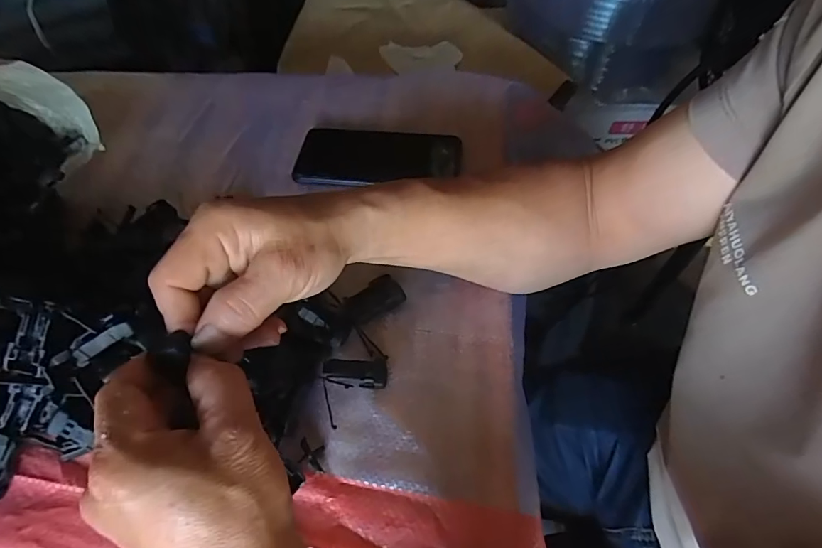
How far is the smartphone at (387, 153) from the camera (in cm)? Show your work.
Opposite edges: (297, 156), (461, 156)
True size across the line of sight ≈ 16.3 cm
Size in the image = 461 − 297 = 164 px
Focal length ≈ 440 px
Distance = focal length × true size / size in the image = 440 × 16.3 / 164 = 43.7 cm
